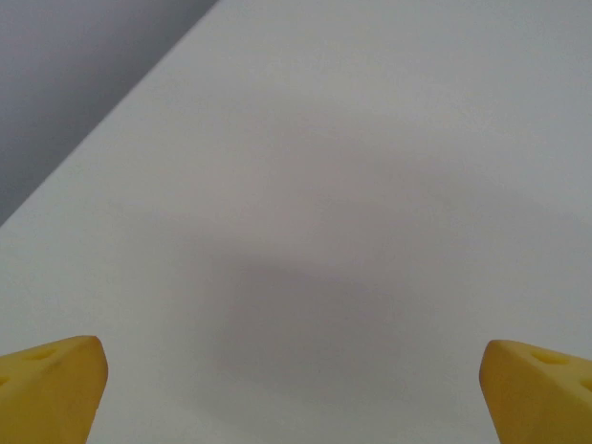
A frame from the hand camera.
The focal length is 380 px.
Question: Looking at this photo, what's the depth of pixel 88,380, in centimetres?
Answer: Approximately 8.6 cm.

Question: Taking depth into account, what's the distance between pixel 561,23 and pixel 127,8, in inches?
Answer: About 13.8 in apart.

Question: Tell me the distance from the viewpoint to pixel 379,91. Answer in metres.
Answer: Close to 0.262 m.

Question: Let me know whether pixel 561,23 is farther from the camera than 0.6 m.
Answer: no

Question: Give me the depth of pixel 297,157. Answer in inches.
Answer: 9.2 in from the camera.

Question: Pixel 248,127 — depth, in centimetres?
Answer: Roughly 24.6 cm from the viewpoint.

